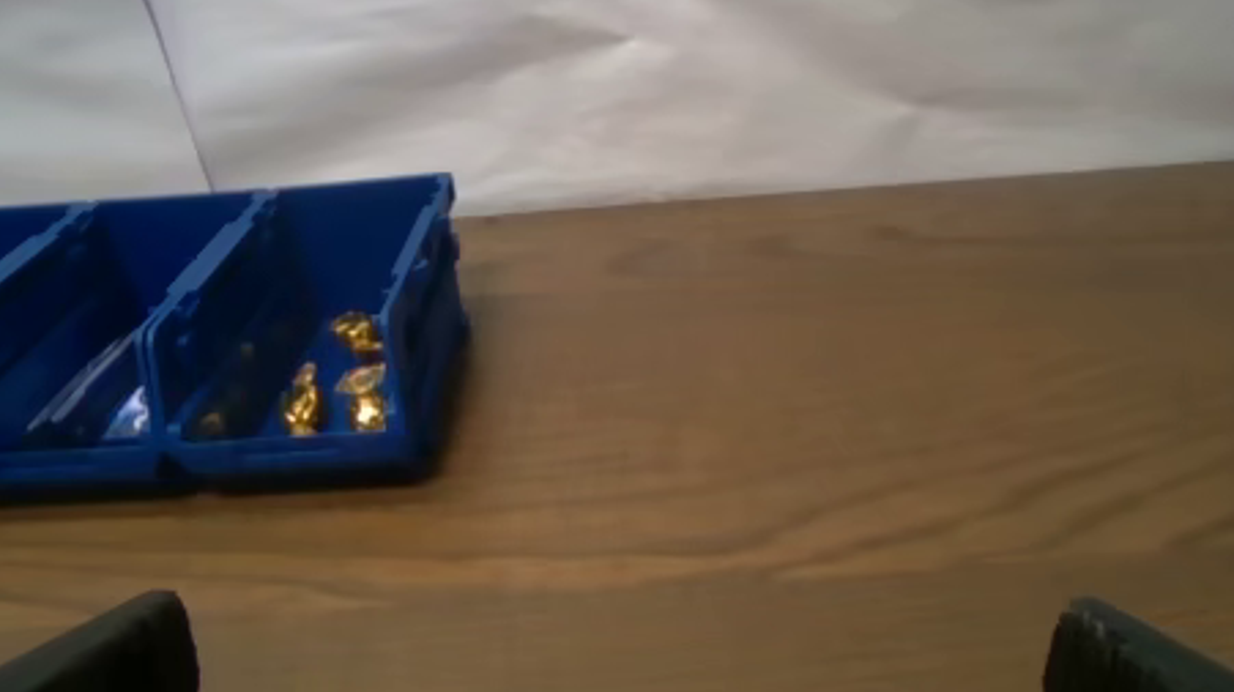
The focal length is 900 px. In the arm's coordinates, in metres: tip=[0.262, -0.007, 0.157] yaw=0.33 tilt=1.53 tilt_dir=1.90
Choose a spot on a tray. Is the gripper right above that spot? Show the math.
Tray: pixel (307, 458)
Spot straight below the gripper: below the image
Offset right in the image ≈ -0.146 m
Offset up in the image ≈ 0.210 m
Image right, in the arm's axes = (cos(yaw), sin(yaw)) = (cos(0.33), sin(0.33)) = (0.946, 0.324)
Image up, in the arm's axes = (-sin(yaw), cos(yaw)) = (-0.324, 0.946)
Move = offset right × image right + offset up × image up = -0.146 × (0.946, 0.324) + 0.210 × (-0.324, 0.946) = (-0.206, 0.151) m
Target = tip + move = (0.262, -0.007) + (-0.206, 0.151) = (0.056, 0.144) m
Length of the move = √((-0.206)² + 0.151²) = 0.255 m
Lined up (within 0.02 m)? 0.255 ≥ 0.02, so no
